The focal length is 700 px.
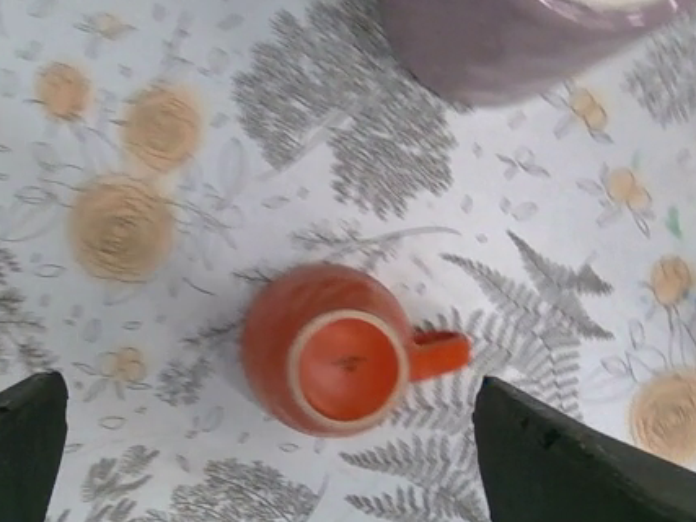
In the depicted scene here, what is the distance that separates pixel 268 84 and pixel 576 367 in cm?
16.7

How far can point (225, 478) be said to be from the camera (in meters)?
0.269

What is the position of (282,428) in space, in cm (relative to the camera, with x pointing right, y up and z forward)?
(-2.6, -6.6, 27.2)

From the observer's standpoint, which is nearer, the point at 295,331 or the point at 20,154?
the point at 295,331

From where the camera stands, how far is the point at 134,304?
0.261m

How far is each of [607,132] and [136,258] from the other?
192mm

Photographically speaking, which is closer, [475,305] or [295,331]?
[295,331]

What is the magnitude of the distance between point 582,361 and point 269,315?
134 millimetres

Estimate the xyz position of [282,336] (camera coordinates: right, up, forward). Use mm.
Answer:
(-22, -25, 226)

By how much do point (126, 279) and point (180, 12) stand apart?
10.3cm

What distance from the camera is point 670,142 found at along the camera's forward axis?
0.978ft

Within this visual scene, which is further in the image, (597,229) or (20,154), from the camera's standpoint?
(597,229)

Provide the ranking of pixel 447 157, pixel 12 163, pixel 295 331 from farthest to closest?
1. pixel 447 157
2. pixel 12 163
3. pixel 295 331

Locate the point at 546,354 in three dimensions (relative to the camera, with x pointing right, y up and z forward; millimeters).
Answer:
(79, -38, 291)

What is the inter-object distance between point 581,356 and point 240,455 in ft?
0.470

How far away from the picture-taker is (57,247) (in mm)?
256

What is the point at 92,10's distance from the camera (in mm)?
257

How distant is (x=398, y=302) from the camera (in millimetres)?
264

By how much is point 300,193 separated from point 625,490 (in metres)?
0.199

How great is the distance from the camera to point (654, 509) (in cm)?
8.1

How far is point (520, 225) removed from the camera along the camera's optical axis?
0.288m

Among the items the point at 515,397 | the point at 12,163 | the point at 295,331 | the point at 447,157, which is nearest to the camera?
the point at 515,397

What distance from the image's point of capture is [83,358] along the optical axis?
25.8cm
